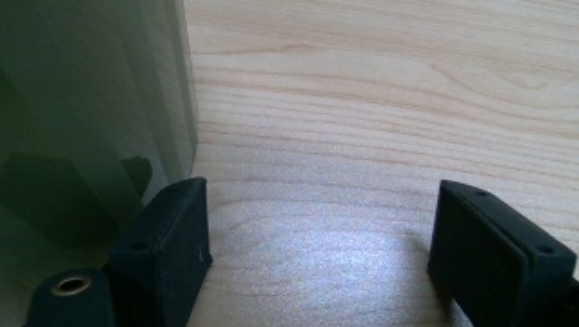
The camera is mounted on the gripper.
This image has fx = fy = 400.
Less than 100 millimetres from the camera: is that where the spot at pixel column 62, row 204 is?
yes
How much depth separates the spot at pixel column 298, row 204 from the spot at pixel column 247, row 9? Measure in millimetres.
46
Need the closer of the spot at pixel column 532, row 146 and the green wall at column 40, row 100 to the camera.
green wall at column 40, row 100
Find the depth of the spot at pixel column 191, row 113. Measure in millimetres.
100
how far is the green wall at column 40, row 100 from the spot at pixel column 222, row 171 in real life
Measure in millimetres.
73
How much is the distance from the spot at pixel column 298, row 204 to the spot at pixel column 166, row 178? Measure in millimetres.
44
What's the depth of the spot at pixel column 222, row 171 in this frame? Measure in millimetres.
122
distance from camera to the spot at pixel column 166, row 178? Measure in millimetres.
85
